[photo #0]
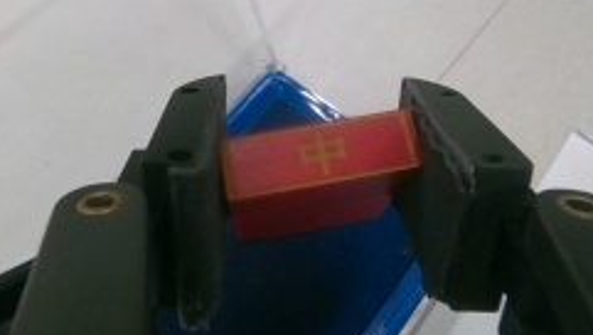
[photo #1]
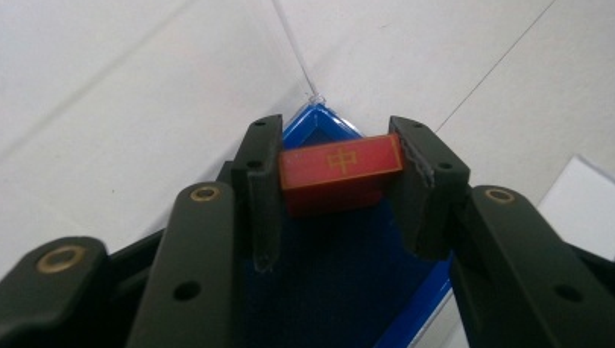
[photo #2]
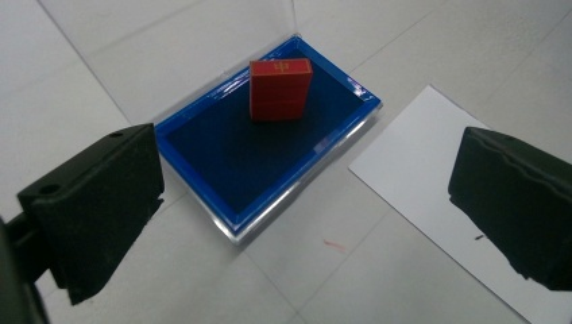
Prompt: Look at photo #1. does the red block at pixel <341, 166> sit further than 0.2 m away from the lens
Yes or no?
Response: no

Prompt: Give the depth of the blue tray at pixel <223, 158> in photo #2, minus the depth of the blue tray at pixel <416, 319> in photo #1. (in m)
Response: 0.065

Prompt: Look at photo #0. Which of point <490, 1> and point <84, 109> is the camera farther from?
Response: point <490, 1>

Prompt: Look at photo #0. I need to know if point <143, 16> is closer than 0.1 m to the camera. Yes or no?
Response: no

